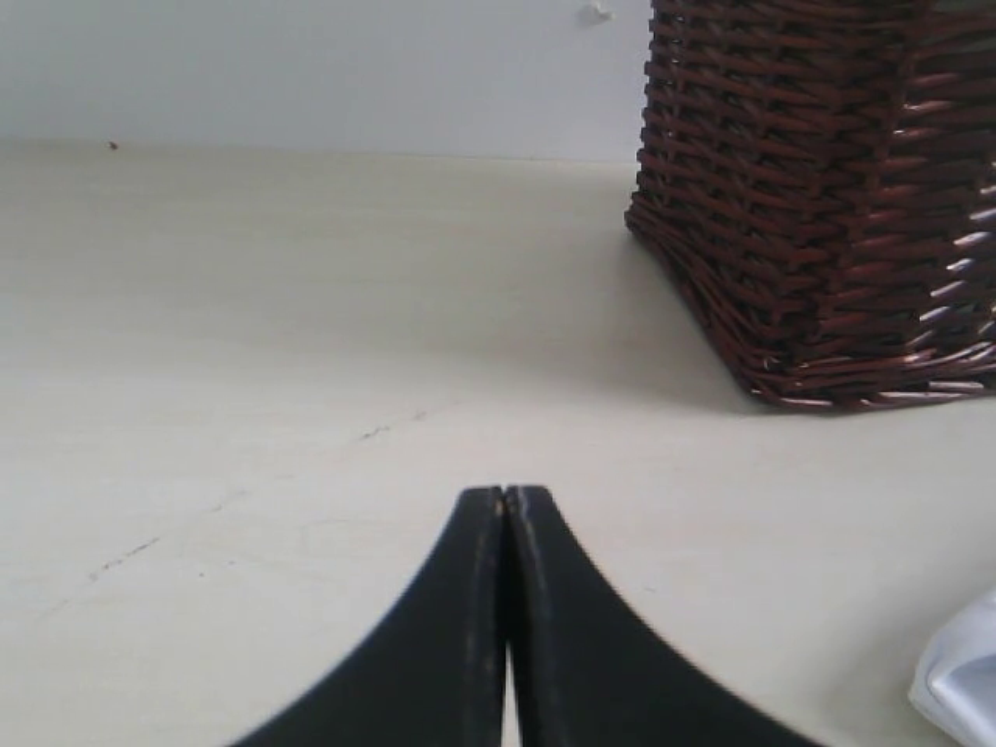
(1) How does the arm need to move the fingertips, in the gripper frame, to reach the T-shirt at column 965, row 685 in cm? Leave out the unit. Use signs: + is right and down and forward.
Solution: 17.5, 15.1, 12.5
